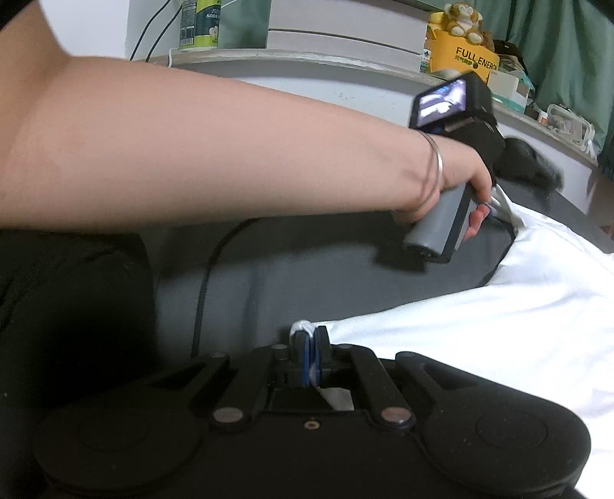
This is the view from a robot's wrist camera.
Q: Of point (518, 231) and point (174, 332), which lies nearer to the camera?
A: Point (174, 332)
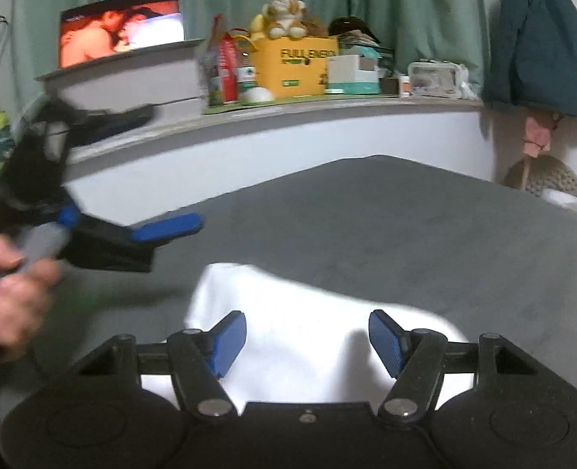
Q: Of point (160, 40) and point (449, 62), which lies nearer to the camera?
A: Point (160, 40)
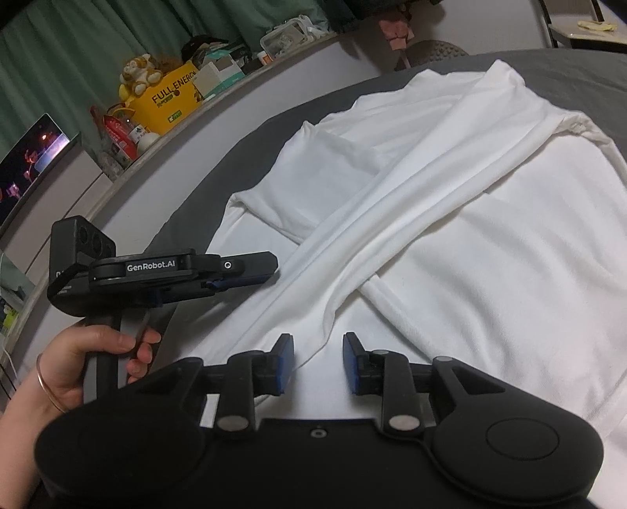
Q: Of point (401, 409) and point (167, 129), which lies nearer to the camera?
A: Point (401, 409)
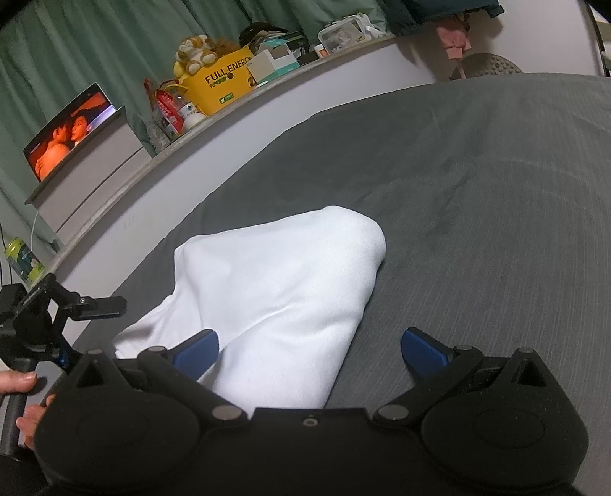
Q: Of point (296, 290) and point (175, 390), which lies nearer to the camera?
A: Point (175, 390)
